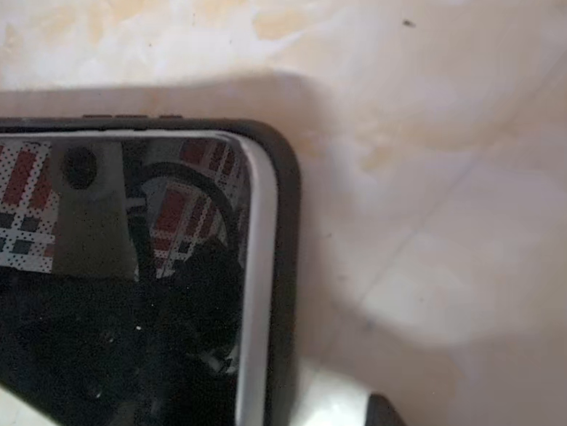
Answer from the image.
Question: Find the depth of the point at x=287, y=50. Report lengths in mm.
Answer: Estimated at 104 mm.

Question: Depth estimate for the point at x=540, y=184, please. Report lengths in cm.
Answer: 8.4 cm.

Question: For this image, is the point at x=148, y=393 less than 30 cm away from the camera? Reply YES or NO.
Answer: YES

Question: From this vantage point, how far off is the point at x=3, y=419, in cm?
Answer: Depth: 18.7 cm.

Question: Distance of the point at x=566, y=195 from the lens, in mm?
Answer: I'd say 83 mm.

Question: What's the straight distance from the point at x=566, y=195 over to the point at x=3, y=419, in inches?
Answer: Around 7.8 in.

